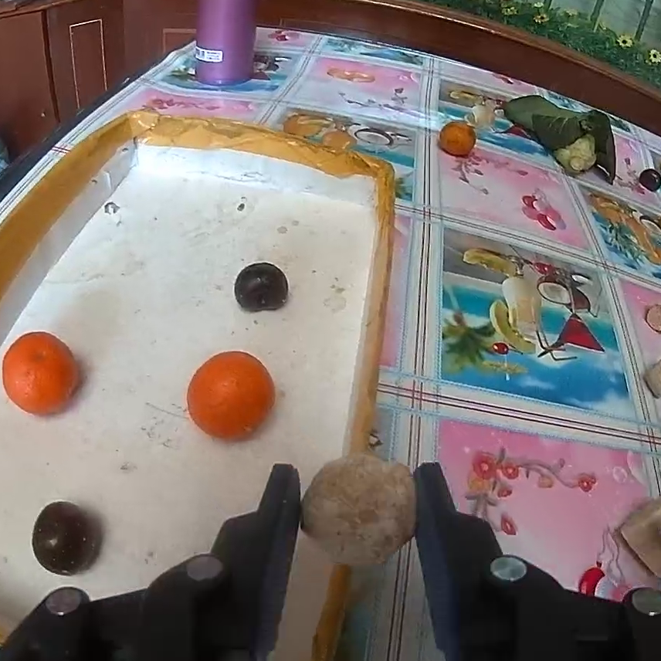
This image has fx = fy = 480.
To centre the yellow-rimmed white tray at pixel x=122, y=253 in the shot, which way should the camera pan, left or right?
=> Left.
Hit the purple flask at pixel x=225, y=20 from its right side, as seen in the image: would it move toward the picture's middle?
=> No.
If the camera moved only as far as the purple flask at pixel x=225, y=20 is away, would it still fall short of the dark round fruit at pixel x=259, y=288?
=> No.
Which of the dark round fruit at pixel x=259, y=288 or the purple flask at pixel x=225, y=20 would a ball rolled straight from the camera at constant speed take longer to hit, if aimed at each in turn?
=> The purple flask.
